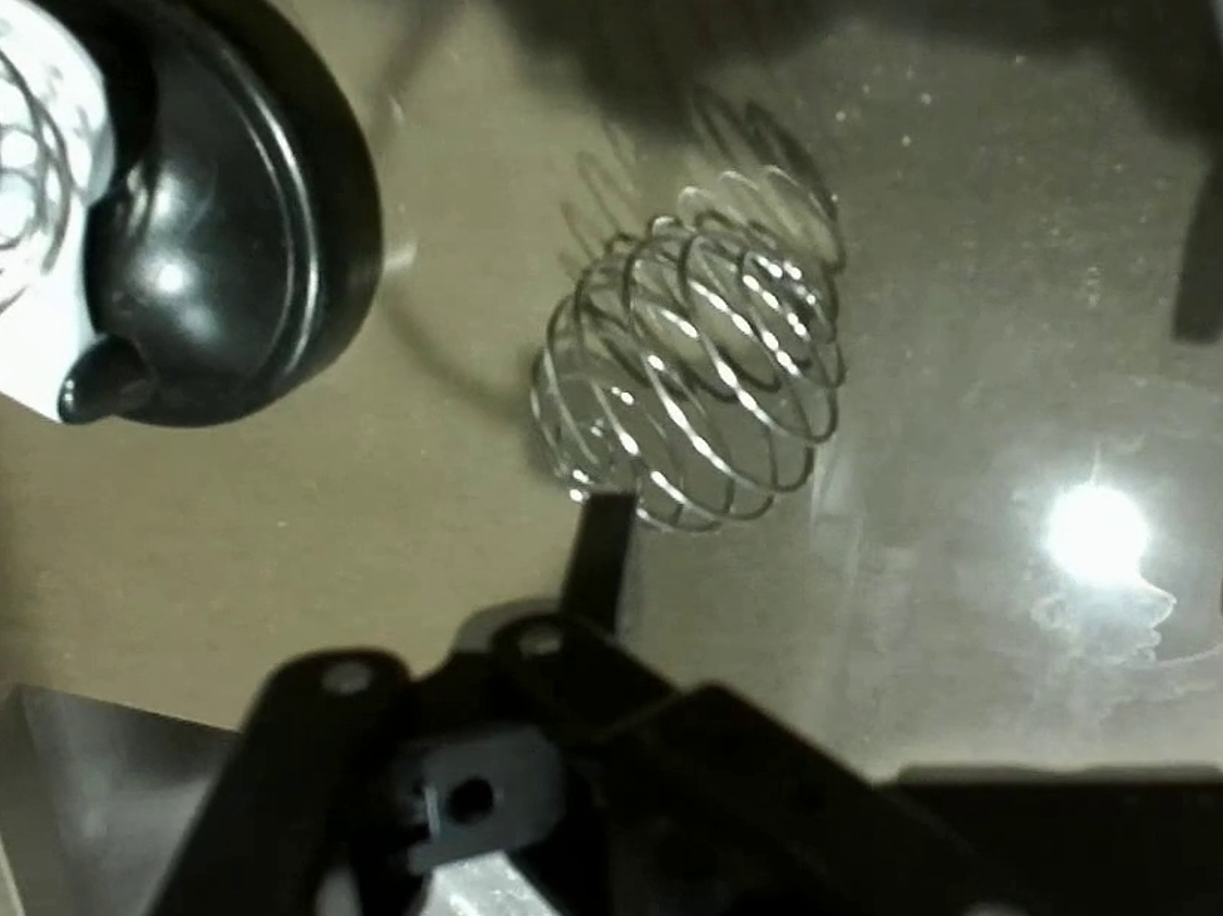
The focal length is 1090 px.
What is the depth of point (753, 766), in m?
0.088
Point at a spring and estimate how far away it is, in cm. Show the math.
Position in the image: (688, 375)
Endpoints: (543, 349), (839, 349)
Size in pixels = 839 − 543 = 296 px
True size ≈ 6.1 cm
Depth = focal length × true size ÷ size in pixels = 1090 × 6.1 ÷ 296 = 22.5 cm
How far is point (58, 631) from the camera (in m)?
0.297
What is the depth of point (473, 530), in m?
0.249
